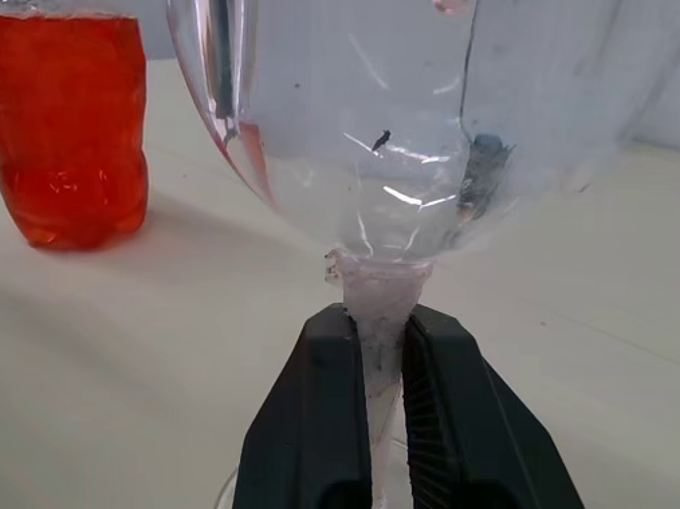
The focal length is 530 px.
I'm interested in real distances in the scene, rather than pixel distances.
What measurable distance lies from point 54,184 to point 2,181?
26 mm

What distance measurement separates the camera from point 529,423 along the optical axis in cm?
6.6

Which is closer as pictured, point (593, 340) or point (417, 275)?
point (417, 275)

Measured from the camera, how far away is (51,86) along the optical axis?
210 millimetres

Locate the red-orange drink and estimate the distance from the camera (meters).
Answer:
[62,135], 0.220 meters

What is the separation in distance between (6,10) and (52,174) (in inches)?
2.55

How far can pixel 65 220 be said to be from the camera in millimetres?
235

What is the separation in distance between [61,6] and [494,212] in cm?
20.1

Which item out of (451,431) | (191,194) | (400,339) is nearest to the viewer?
(451,431)

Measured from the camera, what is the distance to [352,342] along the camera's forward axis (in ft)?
0.26

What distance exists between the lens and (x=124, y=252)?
24.7 cm

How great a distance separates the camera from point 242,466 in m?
0.06

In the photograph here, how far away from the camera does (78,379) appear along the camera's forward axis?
171 mm

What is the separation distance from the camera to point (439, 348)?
76 millimetres

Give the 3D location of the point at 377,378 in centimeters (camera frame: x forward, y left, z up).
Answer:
(9.2, -0.7, -2.2)

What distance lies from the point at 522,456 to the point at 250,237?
0.22 m

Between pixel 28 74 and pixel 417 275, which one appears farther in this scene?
pixel 28 74

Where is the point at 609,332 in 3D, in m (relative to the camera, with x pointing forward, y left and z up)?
(0.225, -0.113, -0.033)
